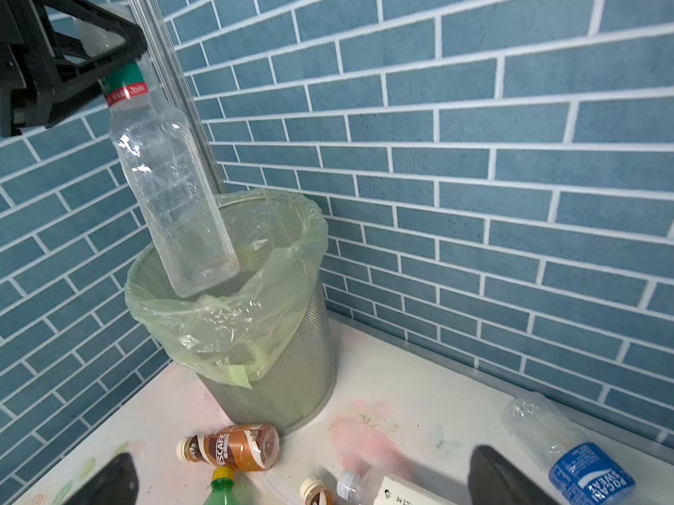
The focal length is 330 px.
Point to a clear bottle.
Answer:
(170, 190)

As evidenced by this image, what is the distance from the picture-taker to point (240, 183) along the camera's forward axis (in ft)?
2.343

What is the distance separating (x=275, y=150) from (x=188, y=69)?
227mm

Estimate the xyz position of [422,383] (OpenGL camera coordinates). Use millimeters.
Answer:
(136, -203, -558)

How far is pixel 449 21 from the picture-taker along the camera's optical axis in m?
0.360

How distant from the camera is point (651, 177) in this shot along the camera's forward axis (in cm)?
33.7

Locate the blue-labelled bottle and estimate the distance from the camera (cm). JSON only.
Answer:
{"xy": [589, 478], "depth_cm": 37.1}

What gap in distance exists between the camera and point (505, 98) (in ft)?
1.208

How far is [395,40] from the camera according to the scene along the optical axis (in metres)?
0.397

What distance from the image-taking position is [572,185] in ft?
1.229

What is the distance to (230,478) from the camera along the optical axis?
1.447 feet

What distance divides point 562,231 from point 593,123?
10.9cm

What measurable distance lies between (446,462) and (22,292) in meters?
0.699

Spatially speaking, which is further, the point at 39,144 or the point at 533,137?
the point at 39,144

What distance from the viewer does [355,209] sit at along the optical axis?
22.13 inches

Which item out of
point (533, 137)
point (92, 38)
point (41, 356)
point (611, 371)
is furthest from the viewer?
point (41, 356)

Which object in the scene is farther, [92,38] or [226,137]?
[226,137]

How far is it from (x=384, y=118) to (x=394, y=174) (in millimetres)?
72

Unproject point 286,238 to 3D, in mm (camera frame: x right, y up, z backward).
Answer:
(-86, 19, -558)
